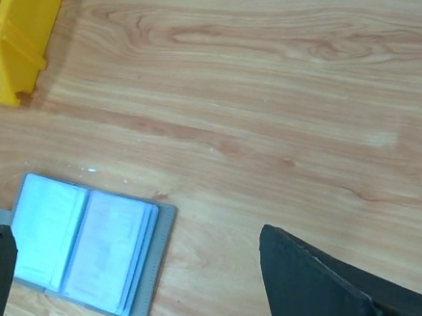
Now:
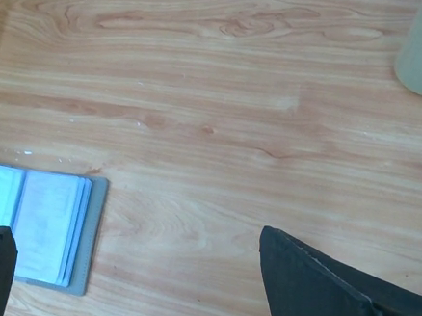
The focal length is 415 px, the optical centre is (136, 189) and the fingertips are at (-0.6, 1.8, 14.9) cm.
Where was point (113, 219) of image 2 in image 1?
[180, 249]
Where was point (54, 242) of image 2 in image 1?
[116, 268]
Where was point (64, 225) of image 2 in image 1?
[127, 252]
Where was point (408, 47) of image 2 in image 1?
out of view
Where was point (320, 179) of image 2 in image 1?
[418, 230]
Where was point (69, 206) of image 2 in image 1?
[134, 232]
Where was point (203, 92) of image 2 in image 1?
[286, 120]
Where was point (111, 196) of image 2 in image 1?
[178, 224]
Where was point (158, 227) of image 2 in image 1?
[228, 264]
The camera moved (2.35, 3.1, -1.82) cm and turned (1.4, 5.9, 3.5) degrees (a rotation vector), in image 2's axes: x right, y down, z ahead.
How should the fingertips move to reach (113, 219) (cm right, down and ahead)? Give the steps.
Same point in image 1: (180, 249)
Lens distortion: small
Corrected for the turn = (180, 249) rotated by (-1.4, -5.9, -3.5) degrees = (141, 258)
Parallax in y = 258 − 219 = 39 px
Pixels from centre = 258 − 189 = 69 px
Depth = (focal length × move down − pixels from centre × move ahead) / parallax = (415 × 3.1 − 69 × (-1.82)) / 39 = (1286.5 − (-125.58)) / 39 = 1412.08 / 39 = 36.2 cm
Right of the camera = (x − centre x) × depth / focal length = (113 − 136) × 36.2 / 415 = -2.0 cm
Down from the camera = (y − centre y) × depth / focal length = (219 − 189) × 36.2 / 415 = 2.6 cm
From the fingertips = (right, down, depth) − fingertips = (-2.0, 2.6, 36.2) − (-0.6, 1.8, 14.9) = (-1.4, 0.8, 21.3) cm
Would the fingertips close on that exact spot? no
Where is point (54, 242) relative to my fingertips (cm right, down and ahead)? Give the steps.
Same point in image 1: (116, 268)
Lens distortion: small
Corrected for the turn = (116, 268) rotated by (-1.4, -5.9, -3.5) degrees = (78, 282)
Parallax in y = 282 − 242 = 40 px
Pixels from centre = 282 − 189 = 93 px
Depth = (focal length × move down − pixels from centre × move ahead) / parallax = (415 × 3.1 − 93 × (-1.82)) / 40 = (1286.5 − (-169.26)) / 40 = 1455.76 / 40 = 36.4 cm
Right of the camera = (x − centre x) × depth / focal length = (54 − 136) × 36.4 / 415 = -7.2 cm
Down from the camera = (y − centre y) × depth / focal length = (242 − 189) × 36.4 / 415 = 4.6 cm
From the fingertips = (right, down, depth) − fingertips = (-7.2, 4.6, 36.4) − (-0.6, 1.8, 14.9) = (-6.6, 2.8, 21.5) cm
Would the fingertips close on that exact spot? no
